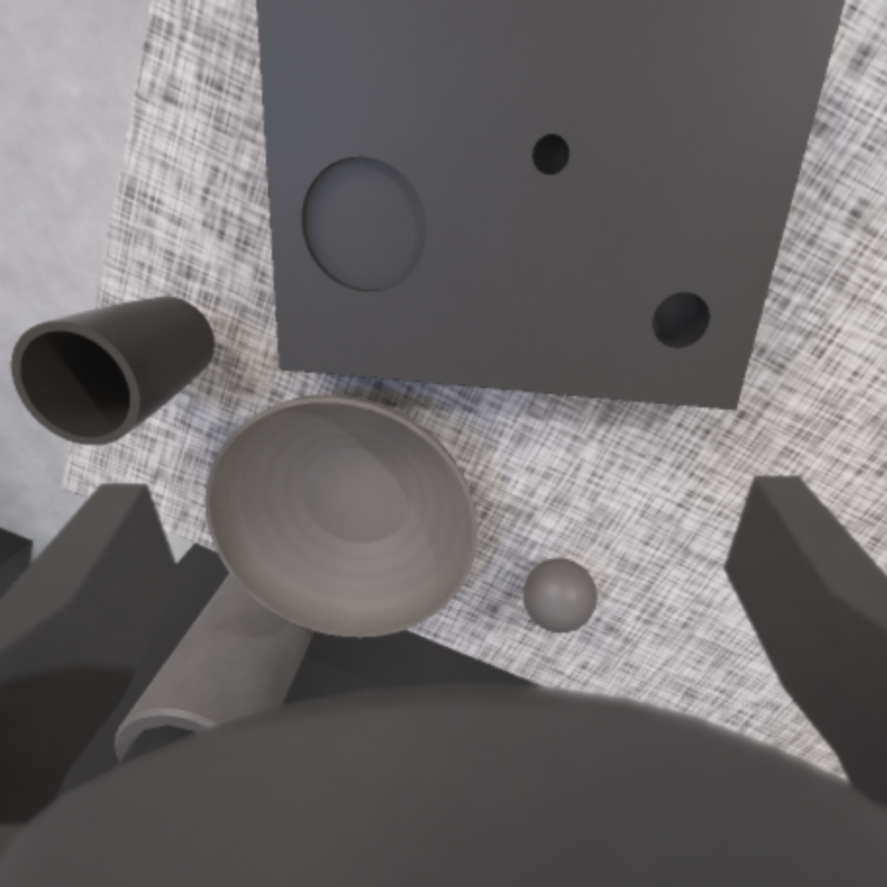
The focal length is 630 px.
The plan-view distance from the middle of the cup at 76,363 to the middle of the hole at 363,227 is 11.9cm.
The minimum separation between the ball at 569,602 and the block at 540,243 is 9.7cm.
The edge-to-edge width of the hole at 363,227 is 4.9cm.
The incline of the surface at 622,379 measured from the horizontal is 0 deg.
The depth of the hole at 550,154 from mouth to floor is 2.4cm.
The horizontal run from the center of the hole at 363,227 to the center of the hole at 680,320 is 13.0cm.
